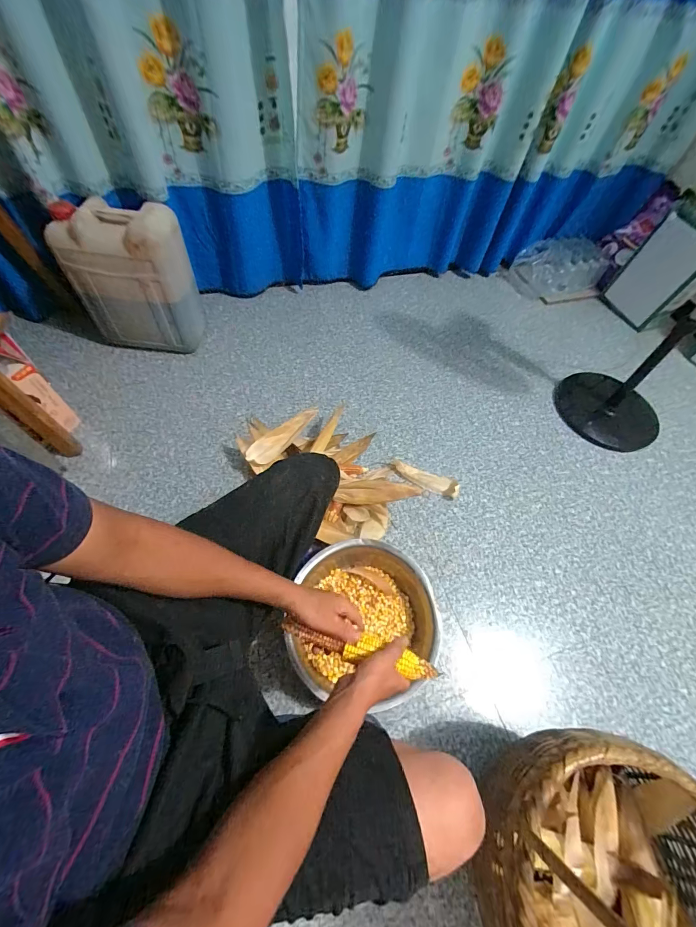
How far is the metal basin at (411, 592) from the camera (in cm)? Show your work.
Opposite edges: (373, 540), (374, 713)
True span ≈ 39.6 cm
Apparent span = √((374 - 373)² + (713 - 540)²) = 173 px
Focal length ≈ 350 px
Distance from the camera = focal length · true span / apparent span = 350 · 39.6 / 173 = 80.1 cm
